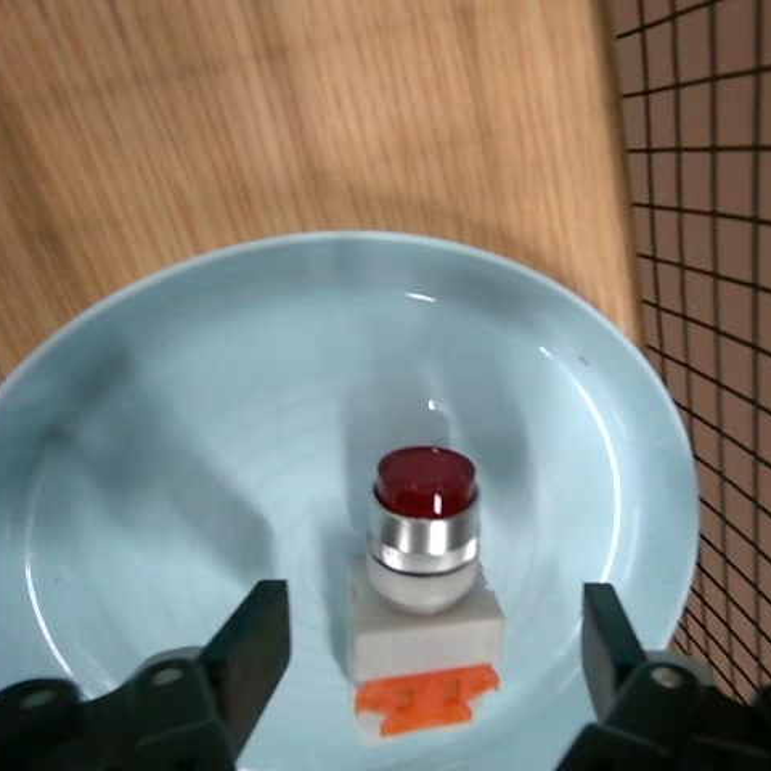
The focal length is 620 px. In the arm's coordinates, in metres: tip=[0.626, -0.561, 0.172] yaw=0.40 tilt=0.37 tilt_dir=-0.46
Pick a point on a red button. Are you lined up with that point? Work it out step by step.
Red button: at (424, 482)
Going straight down, the gripper lands at: (435, 627)
Offset right in the picture ≈ 0.000 m
Offset up in the picture ≈ 0.043 m
Picture right, in the arm's axes = (cos(yaw), sin(yaw)) = (cos(0.40), sin(0.40)) = (0.921, 0.389)
Picture up, in the arm's axes = (-sin(yaw), cos(yaw)) = (-0.389, 0.921)
Move = offset right * picture right + offset up * picture up = 0.000 * (0.921, 0.389) + 0.043 * (-0.389, 0.921) = (-0.017, 0.040) m
New position = tip + move = (0.626, -0.561) + (-0.017, 0.040) = (0.609, -0.521) m
Length of the move = sqrt((-0.017)^2 + 0.040^2) = 0.043 m
Lined up (within 0.02 m)? 0.043 >= 0.02, so no
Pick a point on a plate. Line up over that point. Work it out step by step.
Plate: at (182, 450)
Going straight down, the gripper lands at: (435, 627)
Offset right in the picture ≈ -0.056 m
Offset up in the picture ≈ 0.053 m
Picture right, in the arm's axes = (cos(yaw), sin(yaw)) = (cos(0.40), sin(0.40)) = (0.921, 0.389)
Picture up, in the arm's axes = (-sin(yaw), cos(yaw)) = (-0.389, 0.921)
Move = offset right * picture right + offset up * picture up = -0.056 * (0.921, 0.389) + 0.053 * (-0.389, 0.921) = (-0.072, 0.027) m
New position = tip + move = (0.626, -0.561) + (-0.072, 0.027) = (0.554, -0.534) m
Length of the move = sqrt((-0.072)^2 + 0.027^2) = 0.077 m
Already lined up (within 0.02 m)? 0.077 >= 0.02, so no
